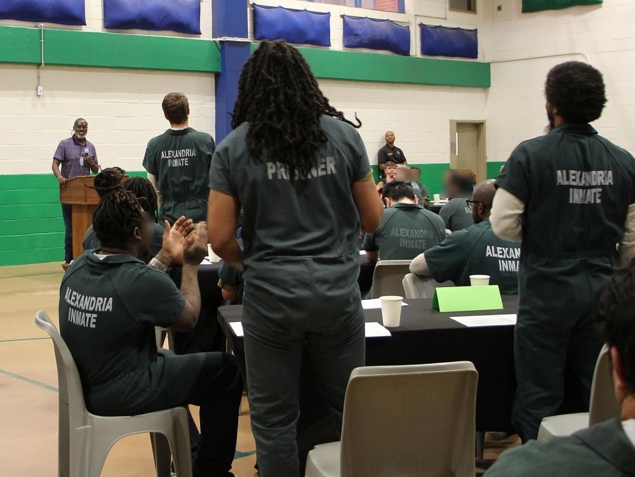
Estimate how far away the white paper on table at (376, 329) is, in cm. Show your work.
Opposite edges: (365, 333), (390, 332)
Real size ≈ 8.1 cm
Apparent size = sqrt((390 - 365)^2 + (333 - 332)^2) = 25 px
Focal length ≈ 760 px
Depth = focal length * real size / apparent size = 760 * 8.1 / 25 = 246.2 cm
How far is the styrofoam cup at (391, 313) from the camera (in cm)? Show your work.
Opposite edges: (391, 295), (391, 327)
Real size ≈ 10.5 cm
Apparent size = 327 - 295 = 32 px
Depth = focal length * real size / apparent size = 760 * 10.5 / 32 = 249.4 cm
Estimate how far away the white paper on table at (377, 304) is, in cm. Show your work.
Opposite edges: (362, 306), (405, 302)
Real size ≈ 16.4 cm
Apparent size = sqrt((405 - 362)^2 + (306 - 302)^2) = 43 px
Depth = focal length * real size / apparent size = 760 * 16.4 / 43 = 289.9 cm
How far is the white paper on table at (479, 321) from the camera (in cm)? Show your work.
Opposite edges: (451, 318), (516, 316)
Real size ≈ 22.3 cm
Apparent size = sqrt((516 - 451)^2 + (318 - 316)^2) = 65 px
Depth = focal length * real size / apparent size = 760 * 22.3 / 65 = 260.7 cm
